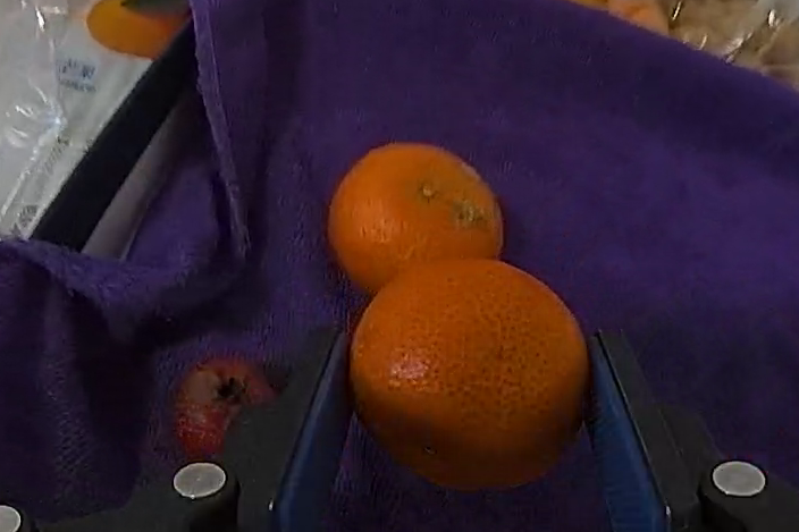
how wide the gripped orange at [468, 356] is? 1.5 inches
What distance separates the small red fruit at [209, 398] from the camera? 4.7 inches
How far away from the viewer does the purple towel at [764, 244] sit? 8.7 inches
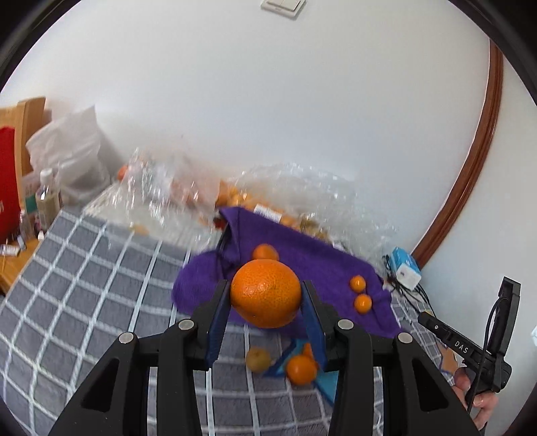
What distance separates the gripped orange at [265, 294] from the camera? 3.9 inches
How far away from the viewer does the grey checked cover at [96, 280] sit? 6.7 inches
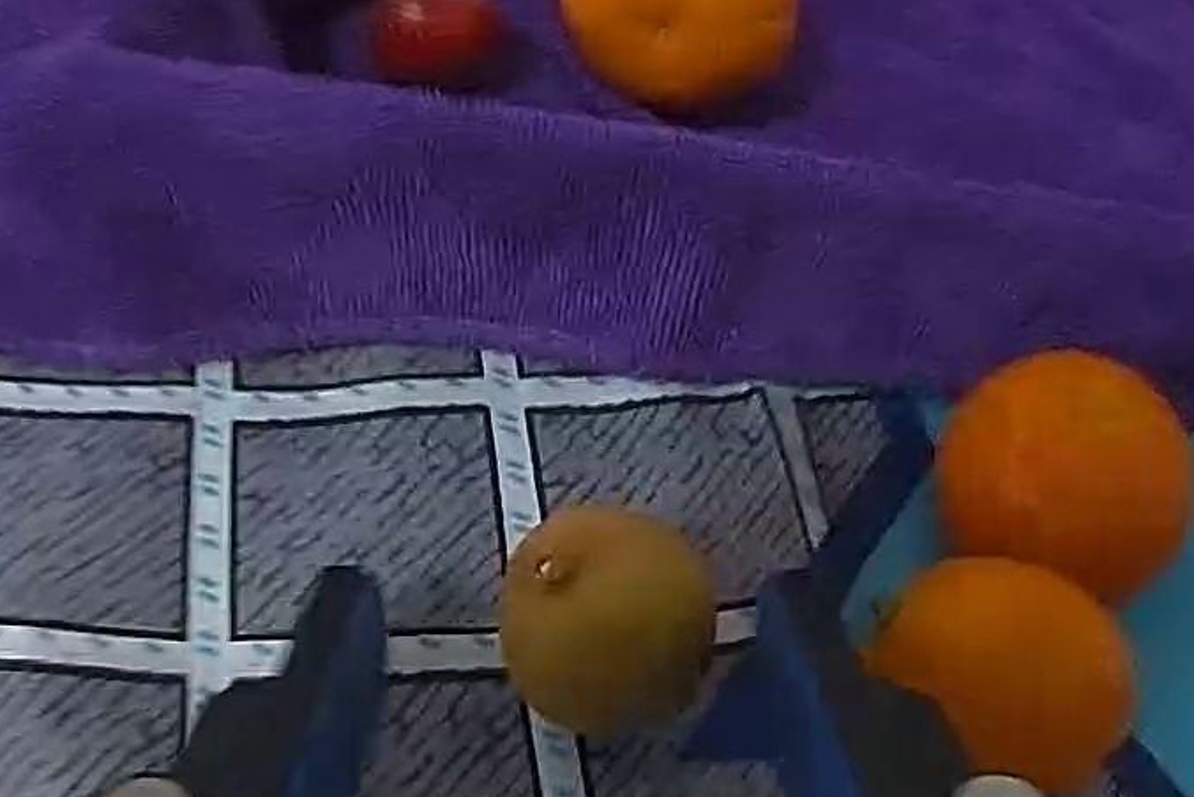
What distance separates the purple towel at [1012, 142] from the camera? 8.2 inches
How far away from the viewer does the small brown-green fruit at [610, 596] sit? 4.6 inches
